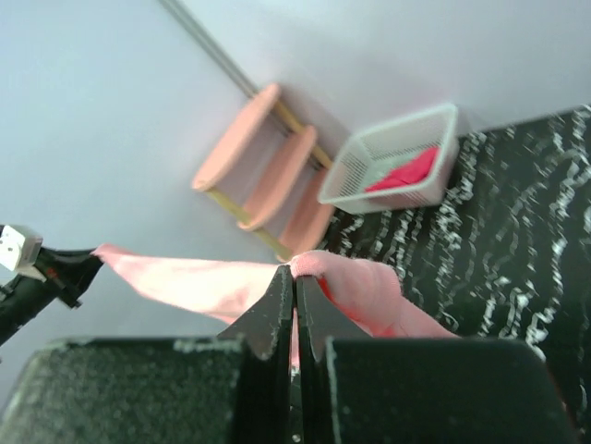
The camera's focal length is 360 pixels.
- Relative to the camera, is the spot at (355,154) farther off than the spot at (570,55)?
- Yes.
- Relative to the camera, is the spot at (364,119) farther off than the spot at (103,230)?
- Yes.
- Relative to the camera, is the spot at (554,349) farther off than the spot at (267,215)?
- No.
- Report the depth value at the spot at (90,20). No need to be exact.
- That's 33 inches.
